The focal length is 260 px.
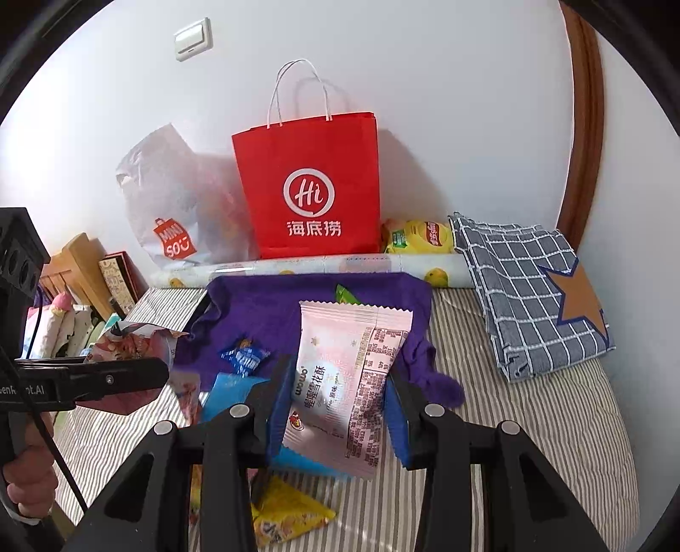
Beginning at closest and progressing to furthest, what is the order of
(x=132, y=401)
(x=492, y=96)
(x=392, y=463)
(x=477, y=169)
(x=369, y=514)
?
(x=132, y=401) < (x=369, y=514) < (x=392, y=463) < (x=492, y=96) < (x=477, y=169)

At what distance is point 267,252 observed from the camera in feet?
1.605

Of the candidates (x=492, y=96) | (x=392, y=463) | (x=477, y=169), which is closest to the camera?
(x=392, y=463)

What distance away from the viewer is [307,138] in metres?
0.334

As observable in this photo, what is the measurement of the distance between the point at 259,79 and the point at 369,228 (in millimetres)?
360

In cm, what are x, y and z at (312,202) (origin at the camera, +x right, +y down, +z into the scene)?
(-3.9, -15.2, 40.8)

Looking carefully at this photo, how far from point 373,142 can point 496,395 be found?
1.221ft

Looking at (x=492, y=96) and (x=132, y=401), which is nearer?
(x=132, y=401)

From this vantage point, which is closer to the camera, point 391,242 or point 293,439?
point 293,439

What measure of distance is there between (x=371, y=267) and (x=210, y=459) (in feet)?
1.259

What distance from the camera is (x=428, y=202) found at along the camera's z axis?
1.613 ft

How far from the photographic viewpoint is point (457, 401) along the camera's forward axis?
26.0 cm

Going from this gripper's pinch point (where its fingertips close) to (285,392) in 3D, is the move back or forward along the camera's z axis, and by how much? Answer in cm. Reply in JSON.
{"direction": "back", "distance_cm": 3.2}

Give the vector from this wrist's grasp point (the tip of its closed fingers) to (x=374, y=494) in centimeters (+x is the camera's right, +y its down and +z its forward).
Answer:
(3.6, 15.5, 6.7)

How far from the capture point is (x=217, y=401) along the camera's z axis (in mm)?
227

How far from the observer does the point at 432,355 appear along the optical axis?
29.2 cm

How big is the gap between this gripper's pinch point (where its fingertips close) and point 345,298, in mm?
203

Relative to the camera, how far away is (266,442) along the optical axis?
0.068 metres

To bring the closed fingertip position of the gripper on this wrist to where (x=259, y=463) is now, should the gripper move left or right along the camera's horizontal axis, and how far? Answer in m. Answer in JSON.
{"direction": "left", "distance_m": 0.024}

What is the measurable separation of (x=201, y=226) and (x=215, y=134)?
0.207 metres

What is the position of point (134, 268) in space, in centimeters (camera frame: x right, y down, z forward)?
(-69.7, -9.4, 70.7)

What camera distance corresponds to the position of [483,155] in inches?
15.93

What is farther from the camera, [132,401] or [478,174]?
[478,174]

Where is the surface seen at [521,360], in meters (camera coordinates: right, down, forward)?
(0.232, 0.081, 0.261)

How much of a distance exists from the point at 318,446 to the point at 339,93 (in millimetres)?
504

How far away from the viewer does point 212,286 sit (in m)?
0.423
